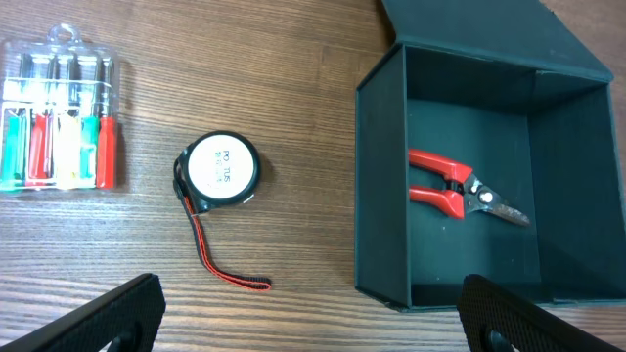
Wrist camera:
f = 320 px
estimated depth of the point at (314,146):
27.7 cm
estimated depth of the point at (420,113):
30.6 cm
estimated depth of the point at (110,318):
7.1 cm
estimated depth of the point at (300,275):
25.7 cm
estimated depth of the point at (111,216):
23.0 cm
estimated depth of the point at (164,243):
23.6 cm
